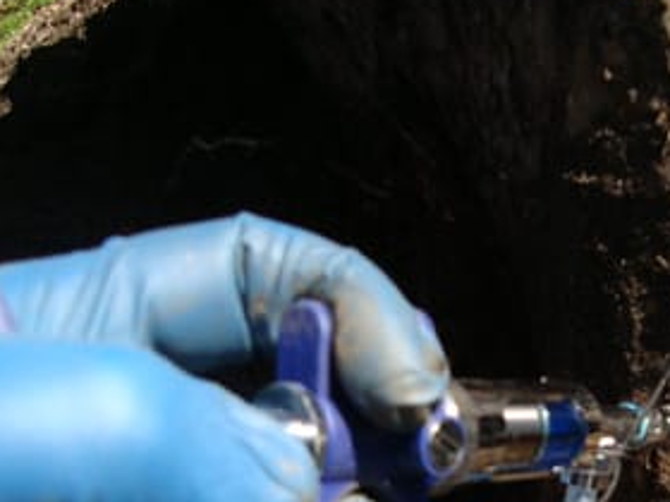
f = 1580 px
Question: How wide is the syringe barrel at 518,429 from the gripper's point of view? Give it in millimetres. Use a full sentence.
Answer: To fit around the syringe barrel at 518,429, the fingers should spread 16 millimetres.

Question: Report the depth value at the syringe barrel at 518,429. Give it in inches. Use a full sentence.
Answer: The distance from the camera to the syringe barrel at 518,429 is 10.2 inches.

